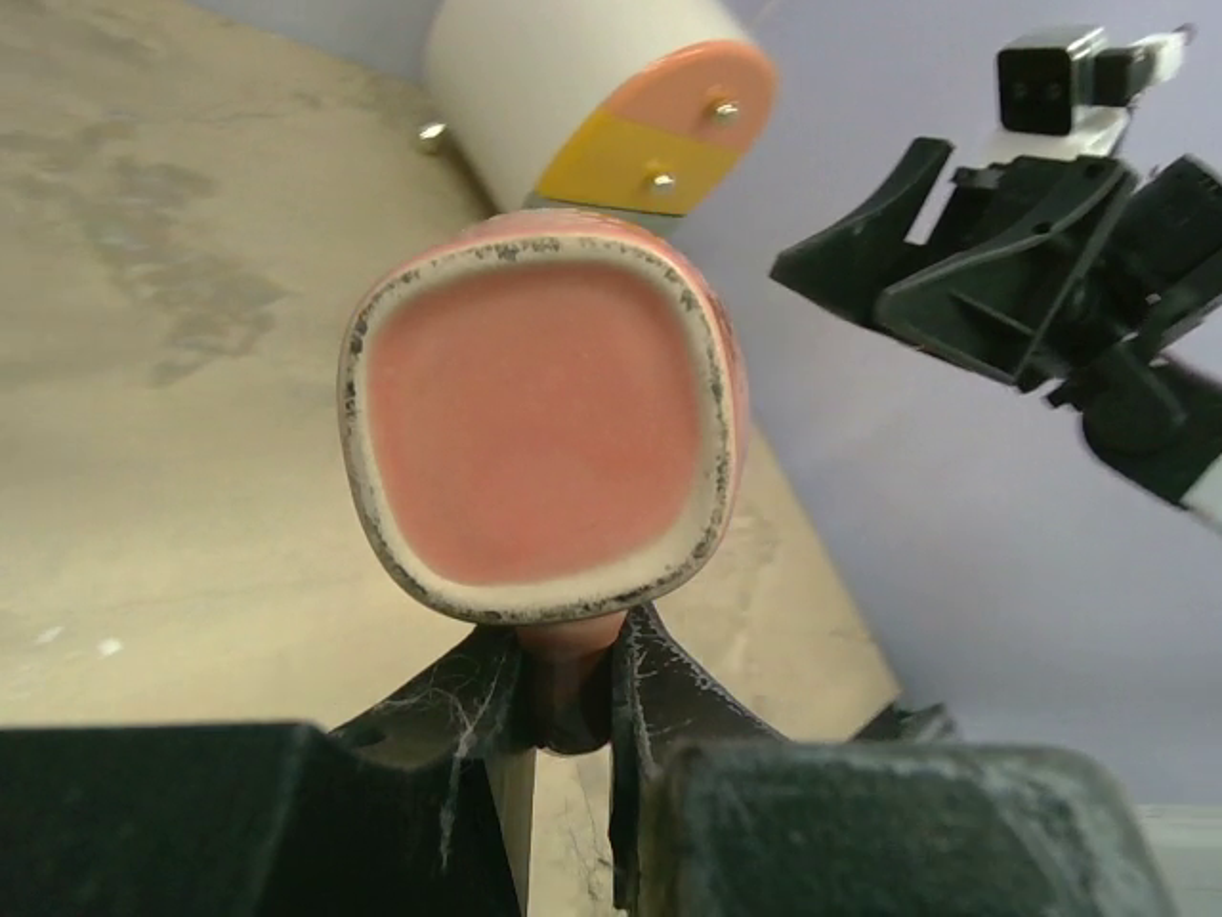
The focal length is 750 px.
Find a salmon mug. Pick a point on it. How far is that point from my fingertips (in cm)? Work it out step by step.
Where the fingertips would meet: pixel (579, 590), depth: about 14.8 cm
Salmon mug: pixel (545, 425), depth: about 8.3 cm
Forward = object depth - fingertip depth = 8.3 - 14.8 = -6.5 cm
Right of the fingertips: about 0.0 cm
Down from the fingertips: about -2.9 cm
Total distance = sqrt(forward^2 + right^2 + down^2) = sqrt((-6.5)^2 + 0.0^2 + (-2.9)^2) = 7.1 cm
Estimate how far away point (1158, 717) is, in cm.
63.7
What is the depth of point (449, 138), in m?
0.668
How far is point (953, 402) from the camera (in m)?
0.715
